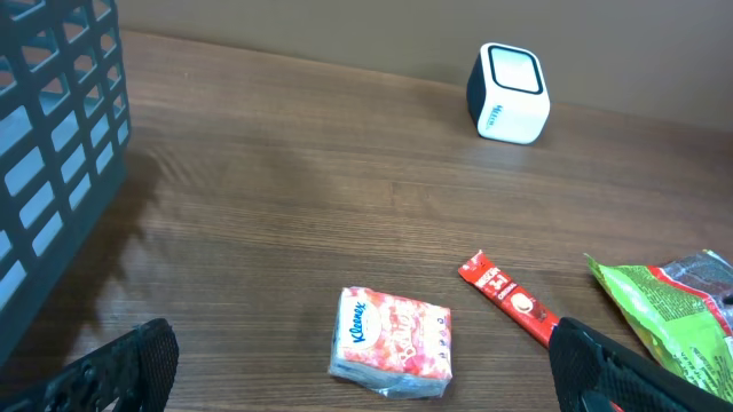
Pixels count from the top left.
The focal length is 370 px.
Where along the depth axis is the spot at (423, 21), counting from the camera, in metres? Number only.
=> 0.545
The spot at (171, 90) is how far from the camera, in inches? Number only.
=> 17.0
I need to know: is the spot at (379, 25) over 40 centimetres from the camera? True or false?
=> True.
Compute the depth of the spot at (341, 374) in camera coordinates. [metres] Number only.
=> 0.224
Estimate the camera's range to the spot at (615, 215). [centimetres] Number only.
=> 42.3
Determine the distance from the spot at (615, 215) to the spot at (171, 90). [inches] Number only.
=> 21.0
